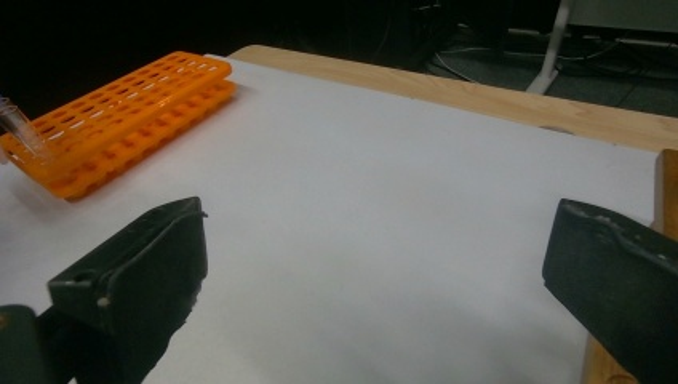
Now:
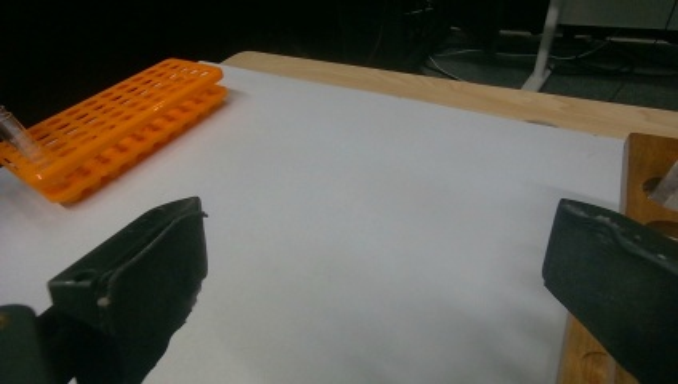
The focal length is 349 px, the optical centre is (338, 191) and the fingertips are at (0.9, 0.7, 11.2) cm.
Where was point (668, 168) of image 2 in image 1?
out of view
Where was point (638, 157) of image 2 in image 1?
[674, 176]
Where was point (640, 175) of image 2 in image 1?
[675, 194]
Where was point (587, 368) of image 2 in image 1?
out of view
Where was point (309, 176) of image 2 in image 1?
[317, 178]
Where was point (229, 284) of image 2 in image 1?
[231, 282]
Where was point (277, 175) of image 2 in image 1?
[285, 175]
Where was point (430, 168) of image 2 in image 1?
[443, 174]
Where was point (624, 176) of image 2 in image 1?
[658, 195]
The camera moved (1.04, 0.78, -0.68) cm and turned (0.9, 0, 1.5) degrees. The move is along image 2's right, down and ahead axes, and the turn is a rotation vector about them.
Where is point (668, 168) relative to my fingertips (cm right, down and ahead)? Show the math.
In image 1: out of view, so can't triangulate
Depth ≈ 16.3 cm
Right of the camera ≈ 15.6 cm
Down from the camera ≈ -1.1 cm
From the fingertips = (right, down, depth) - fingertips = (15.6, -1.1, 16.3) - (0.9, 0.7, 11.2) = (14.7, -1.8, 5.1) cm
Between the fingers? no
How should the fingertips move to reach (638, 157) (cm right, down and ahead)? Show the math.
In image 1: (674, 176)
Lens distortion: small
With the camera's turn undone = (674, 176) rotated by (-0.9, 0, -1.5) degrees = (673, 173)
Disparity in x = 673 - 638 = 35 px
Pixels from centre = 673 - 338 = 335 px
Depth = (focal length · move right - pixels from centre · move ahead) / disparity = (349 · 1.04 - 335 · (-0.68)) / 35 = (362.96 - (-227.8)) / 35 = 590.76 / 35 = 16.9 cm
Right of the camera ≈ 14.7 cm
Down from the camera ≈ -1.7 cm
From the fingertips = (right, down, depth) - fingertips = (14.7, -1.7, 16.9) - (0.9, 0.7, 11.2) = (13.8, -2.4, 5.7) cm
Between the fingers? no
